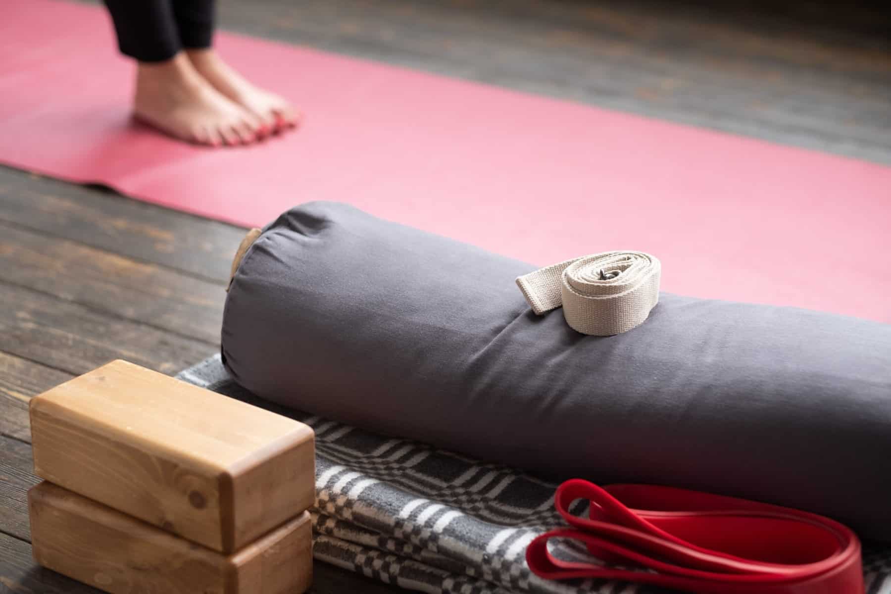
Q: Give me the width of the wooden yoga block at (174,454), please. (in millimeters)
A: 107 millimeters
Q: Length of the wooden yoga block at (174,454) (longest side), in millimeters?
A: 219 millimeters
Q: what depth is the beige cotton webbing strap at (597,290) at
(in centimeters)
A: 131.5 centimeters
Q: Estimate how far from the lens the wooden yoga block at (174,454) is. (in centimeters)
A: 121.3 centimeters
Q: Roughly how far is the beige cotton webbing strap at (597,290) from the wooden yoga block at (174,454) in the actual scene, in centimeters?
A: 35.6 centimeters
